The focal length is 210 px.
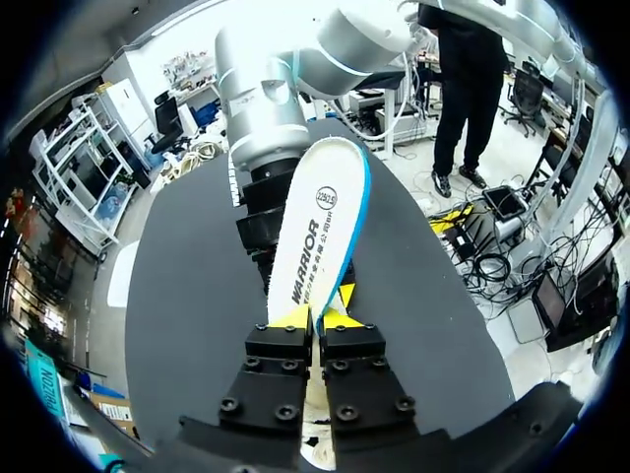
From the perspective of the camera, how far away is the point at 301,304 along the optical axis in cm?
11.7

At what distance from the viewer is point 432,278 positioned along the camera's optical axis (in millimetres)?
260

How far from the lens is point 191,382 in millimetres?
223

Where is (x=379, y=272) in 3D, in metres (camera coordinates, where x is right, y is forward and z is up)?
(0.089, 0.284, -0.058)

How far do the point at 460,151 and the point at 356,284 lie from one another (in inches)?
76.99

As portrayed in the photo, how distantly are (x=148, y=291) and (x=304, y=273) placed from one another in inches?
18.09

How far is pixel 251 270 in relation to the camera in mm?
328

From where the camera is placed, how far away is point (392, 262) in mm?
289

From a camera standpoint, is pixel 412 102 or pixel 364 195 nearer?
pixel 364 195

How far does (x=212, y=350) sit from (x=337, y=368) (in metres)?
0.291

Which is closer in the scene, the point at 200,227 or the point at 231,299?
the point at 231,299

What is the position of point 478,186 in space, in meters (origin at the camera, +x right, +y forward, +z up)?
(1.268, 1.239, 0.352)

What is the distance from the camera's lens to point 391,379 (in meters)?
0.057

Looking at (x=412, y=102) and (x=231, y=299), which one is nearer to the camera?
(x=231, y=299)

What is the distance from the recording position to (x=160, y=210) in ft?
1.682

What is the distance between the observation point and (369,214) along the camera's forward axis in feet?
1.138

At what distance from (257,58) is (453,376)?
45.3cm

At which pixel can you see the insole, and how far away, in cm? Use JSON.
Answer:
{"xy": [317, 222], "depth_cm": 11.0}
